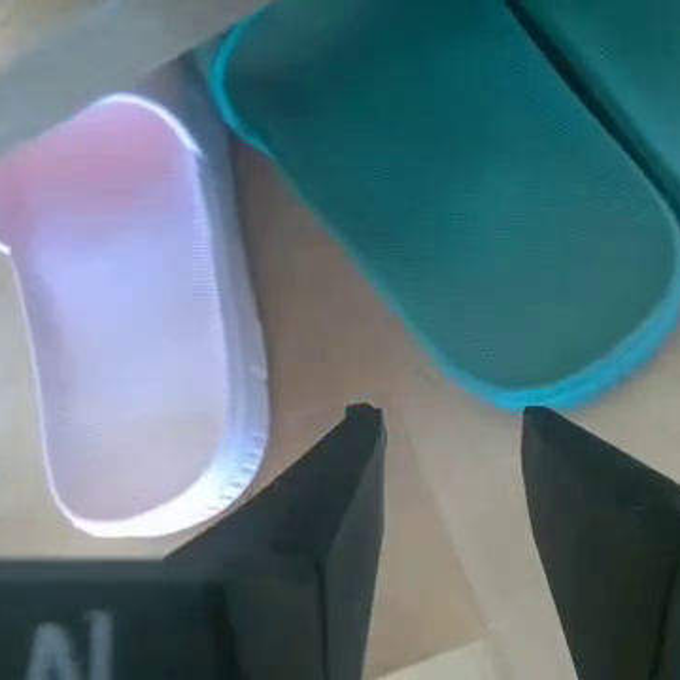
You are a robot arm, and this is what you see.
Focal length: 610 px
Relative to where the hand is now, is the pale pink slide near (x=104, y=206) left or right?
left
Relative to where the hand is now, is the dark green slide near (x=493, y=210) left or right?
right
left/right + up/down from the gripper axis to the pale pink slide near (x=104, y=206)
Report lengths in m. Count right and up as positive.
(-0.128, 0.021)
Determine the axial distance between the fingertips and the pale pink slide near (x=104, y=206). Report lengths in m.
0.143
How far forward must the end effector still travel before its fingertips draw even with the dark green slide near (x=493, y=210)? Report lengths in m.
0.095
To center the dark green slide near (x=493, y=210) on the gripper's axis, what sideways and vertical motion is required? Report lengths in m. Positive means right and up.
(0.016, 0.027)
